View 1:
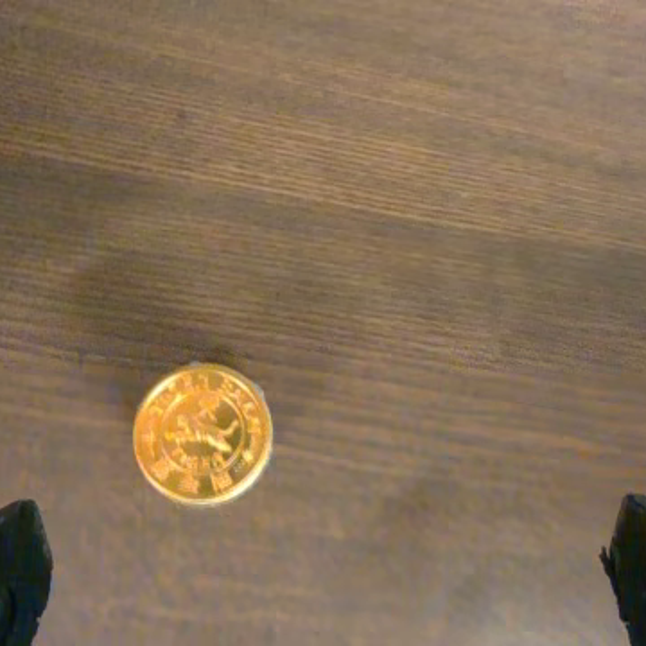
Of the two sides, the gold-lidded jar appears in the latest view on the left.
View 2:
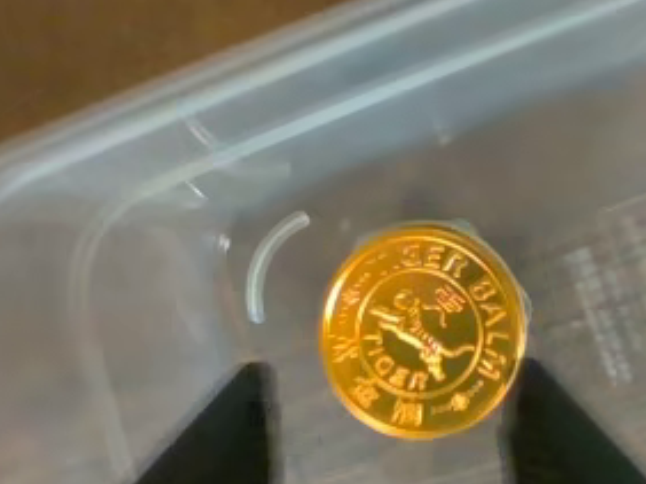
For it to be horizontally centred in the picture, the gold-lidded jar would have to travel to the left.
